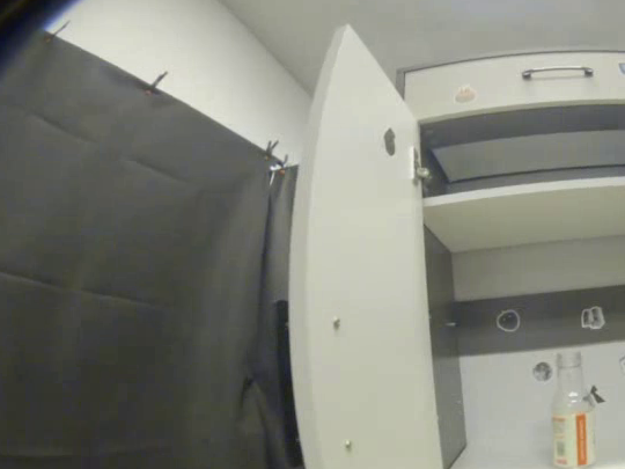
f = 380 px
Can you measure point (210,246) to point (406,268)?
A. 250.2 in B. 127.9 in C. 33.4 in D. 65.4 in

C

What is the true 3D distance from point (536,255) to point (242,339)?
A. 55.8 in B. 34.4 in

B

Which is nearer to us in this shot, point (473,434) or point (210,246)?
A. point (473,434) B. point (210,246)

A

